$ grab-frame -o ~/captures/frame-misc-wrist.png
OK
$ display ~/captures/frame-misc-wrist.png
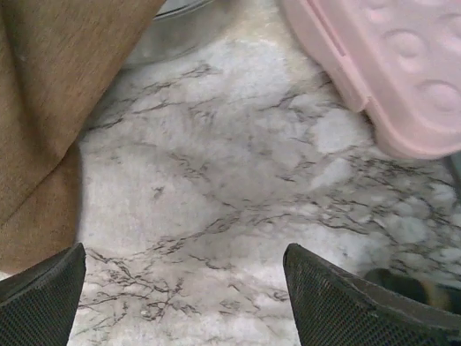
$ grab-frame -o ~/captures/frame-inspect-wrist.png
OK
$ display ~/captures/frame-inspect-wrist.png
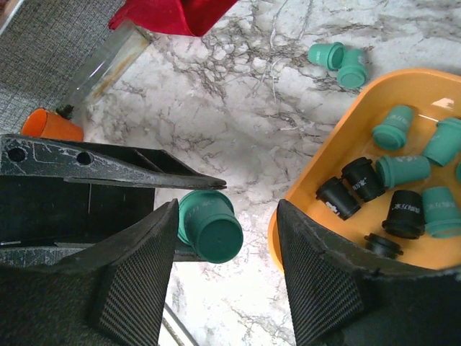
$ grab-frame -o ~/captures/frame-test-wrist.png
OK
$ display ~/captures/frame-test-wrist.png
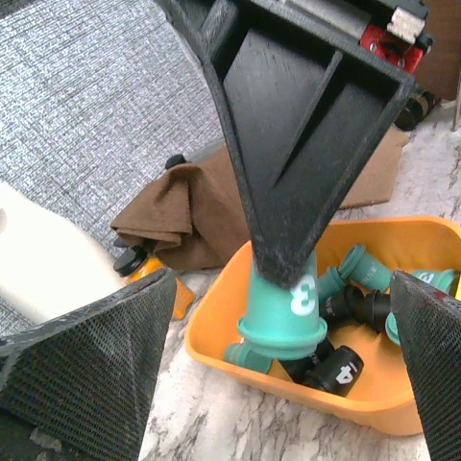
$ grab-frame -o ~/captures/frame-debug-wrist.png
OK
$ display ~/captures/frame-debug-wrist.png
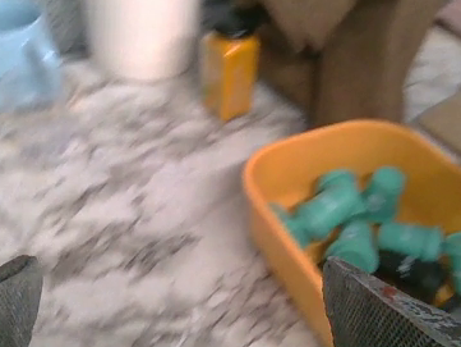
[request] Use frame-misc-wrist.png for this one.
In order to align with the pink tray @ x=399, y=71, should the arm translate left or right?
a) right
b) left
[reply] a
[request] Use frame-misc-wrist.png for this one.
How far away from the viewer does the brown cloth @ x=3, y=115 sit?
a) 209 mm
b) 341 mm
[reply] a
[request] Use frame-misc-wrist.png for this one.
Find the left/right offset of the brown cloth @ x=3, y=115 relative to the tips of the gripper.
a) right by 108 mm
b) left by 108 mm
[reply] b
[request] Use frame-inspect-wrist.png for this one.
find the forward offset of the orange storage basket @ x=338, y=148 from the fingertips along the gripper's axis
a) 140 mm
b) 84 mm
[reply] a
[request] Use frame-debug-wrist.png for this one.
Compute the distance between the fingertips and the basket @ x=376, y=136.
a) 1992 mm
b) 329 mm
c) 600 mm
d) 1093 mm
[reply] b
